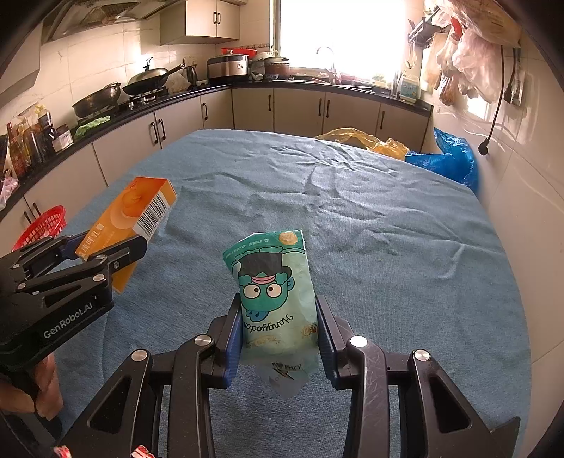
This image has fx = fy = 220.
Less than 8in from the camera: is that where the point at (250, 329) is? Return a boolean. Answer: True
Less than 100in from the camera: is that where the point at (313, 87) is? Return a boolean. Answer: True
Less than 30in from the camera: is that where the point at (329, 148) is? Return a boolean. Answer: True
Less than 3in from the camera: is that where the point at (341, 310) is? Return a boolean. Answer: False
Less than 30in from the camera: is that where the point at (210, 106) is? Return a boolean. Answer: False
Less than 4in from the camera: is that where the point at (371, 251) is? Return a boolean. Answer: False
